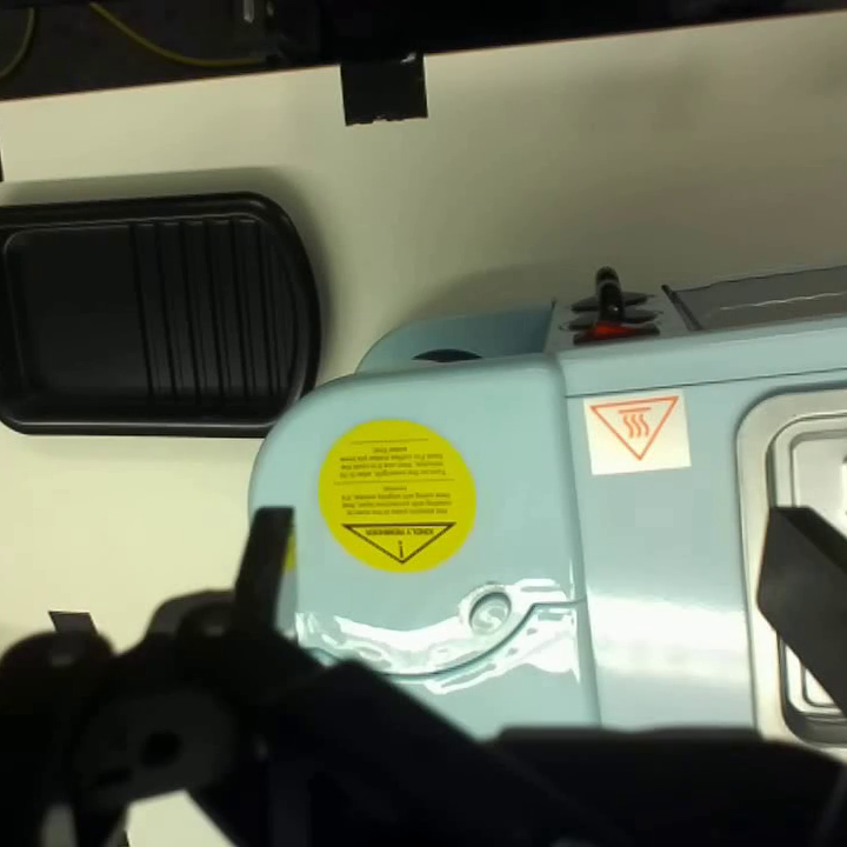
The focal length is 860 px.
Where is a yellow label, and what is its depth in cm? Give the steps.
Pixel: (397, 480)
Endpoints: (319, 496), (474, 496)
Apparent size = 474 - 319 = 155 px
Physical size: about 6.4 cm
Depth = focal length * physical size / apparent size = 860 * 6.4 / 155 = 35.5 cm
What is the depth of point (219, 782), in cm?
11.6
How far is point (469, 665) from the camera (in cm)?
36.0
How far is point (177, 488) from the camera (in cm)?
61.6
